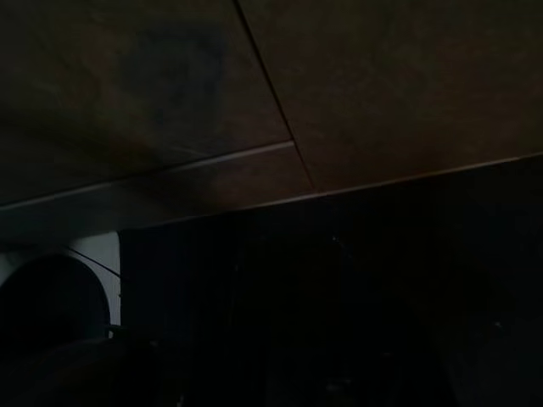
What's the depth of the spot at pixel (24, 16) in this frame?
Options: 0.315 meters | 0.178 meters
0.178 meters
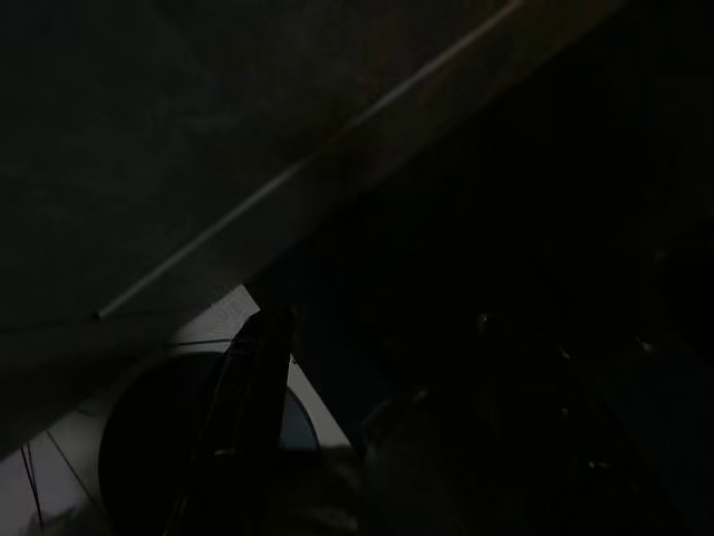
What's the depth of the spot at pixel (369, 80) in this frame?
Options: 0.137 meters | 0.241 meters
0.241 meters
